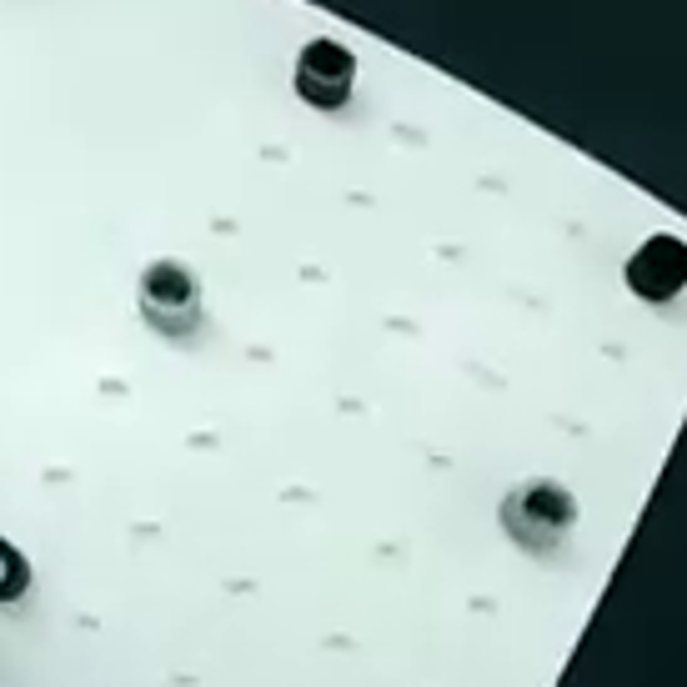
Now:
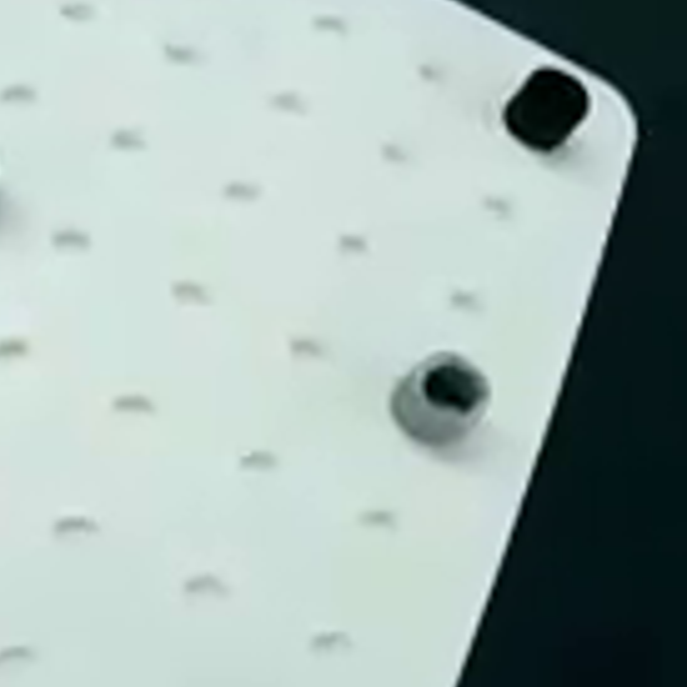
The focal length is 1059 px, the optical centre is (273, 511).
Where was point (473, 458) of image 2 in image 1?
[561, 562]
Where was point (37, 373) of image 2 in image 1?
[222, 462]
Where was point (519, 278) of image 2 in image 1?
[621, 413]
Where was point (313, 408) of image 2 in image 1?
[438, 510]
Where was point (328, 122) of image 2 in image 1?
[477, 270]
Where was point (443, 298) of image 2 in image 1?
[557, 426]
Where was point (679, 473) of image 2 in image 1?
out of view
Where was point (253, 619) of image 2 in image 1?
[371, 672]
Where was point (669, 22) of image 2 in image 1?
out of view
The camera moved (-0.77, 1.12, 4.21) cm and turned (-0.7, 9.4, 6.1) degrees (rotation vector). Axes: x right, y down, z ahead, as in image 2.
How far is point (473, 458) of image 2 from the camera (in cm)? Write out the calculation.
In image 1: (561, 562)
Lens distortion: too large to triangulate
Depth by eye ≈ 16.3 cm
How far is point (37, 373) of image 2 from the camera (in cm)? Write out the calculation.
In image 1: (222, 462)
Lens distortion: small
Without the rotation = (222, 462) rotated by (0.7, -9.4, -6.1) degrees = (39, 463)
Shift in y = 463 − 373 = 90 px
Pixels from centre = 463 − 511 = -48 px
Depth = (focal length × move down − pixels from centre × move ahead) ÷ shift = (1059 × 1.12 − (-48) × 4.21) ÷ 90 = (1186.08 − (-202.08)) ÷ 90 = 1388.16 ÷ 90 = 15.4 cm
